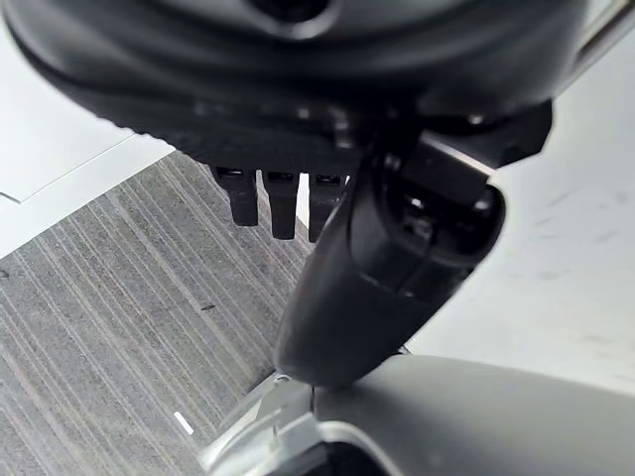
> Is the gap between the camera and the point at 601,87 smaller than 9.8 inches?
yep
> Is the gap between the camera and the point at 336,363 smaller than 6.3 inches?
yep
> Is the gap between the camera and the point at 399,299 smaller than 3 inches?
yep
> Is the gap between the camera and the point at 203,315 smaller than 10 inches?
nope
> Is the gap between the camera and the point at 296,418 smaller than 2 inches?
nope
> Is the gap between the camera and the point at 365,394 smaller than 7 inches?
yep
